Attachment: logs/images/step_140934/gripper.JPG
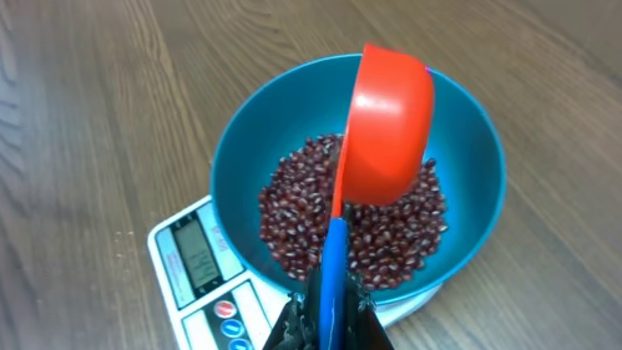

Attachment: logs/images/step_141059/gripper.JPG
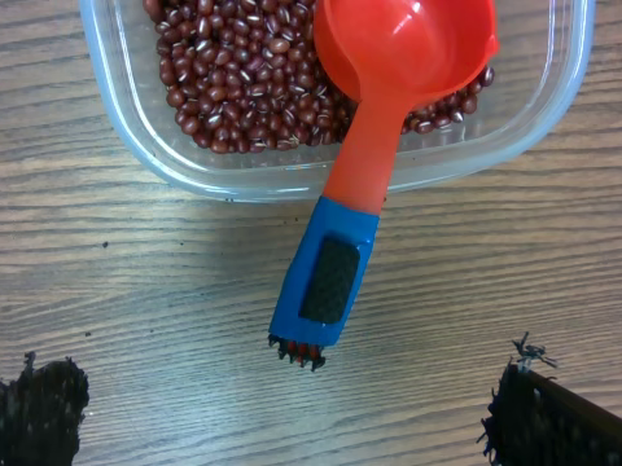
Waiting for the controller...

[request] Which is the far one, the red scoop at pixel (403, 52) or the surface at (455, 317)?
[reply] surface at (455, 317)
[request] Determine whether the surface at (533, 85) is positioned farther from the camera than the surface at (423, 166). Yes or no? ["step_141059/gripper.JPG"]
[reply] yes
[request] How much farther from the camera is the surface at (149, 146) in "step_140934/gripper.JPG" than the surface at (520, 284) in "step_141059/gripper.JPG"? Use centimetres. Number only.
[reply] 15.0
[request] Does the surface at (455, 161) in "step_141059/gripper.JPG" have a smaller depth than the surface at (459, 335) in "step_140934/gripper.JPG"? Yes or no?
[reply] yes
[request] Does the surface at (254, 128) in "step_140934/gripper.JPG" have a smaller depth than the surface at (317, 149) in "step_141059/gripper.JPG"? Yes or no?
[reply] no
